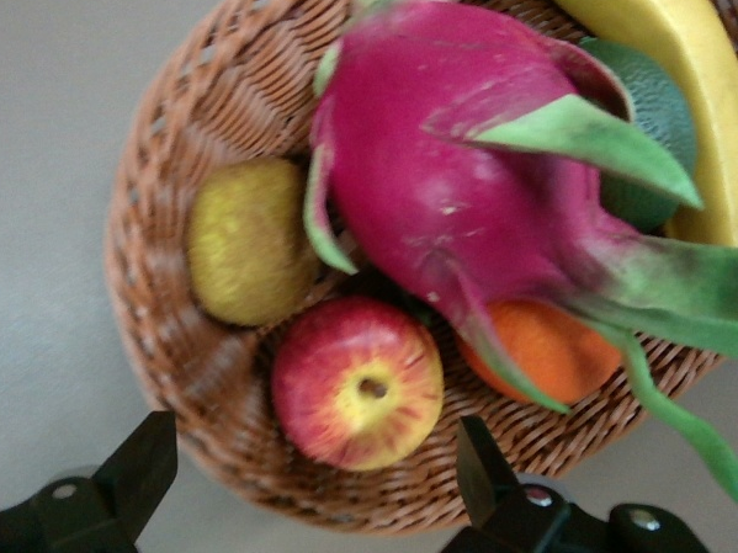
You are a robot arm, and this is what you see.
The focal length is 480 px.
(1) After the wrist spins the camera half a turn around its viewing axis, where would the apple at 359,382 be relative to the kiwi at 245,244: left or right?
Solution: left
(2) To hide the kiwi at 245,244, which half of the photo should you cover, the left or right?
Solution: left
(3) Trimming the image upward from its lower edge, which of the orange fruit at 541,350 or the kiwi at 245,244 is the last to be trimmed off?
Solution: the kiwi
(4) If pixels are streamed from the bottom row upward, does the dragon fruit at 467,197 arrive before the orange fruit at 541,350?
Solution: no
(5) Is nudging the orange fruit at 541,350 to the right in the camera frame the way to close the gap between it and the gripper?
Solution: no
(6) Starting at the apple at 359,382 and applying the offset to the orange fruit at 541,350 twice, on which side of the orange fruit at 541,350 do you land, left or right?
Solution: right
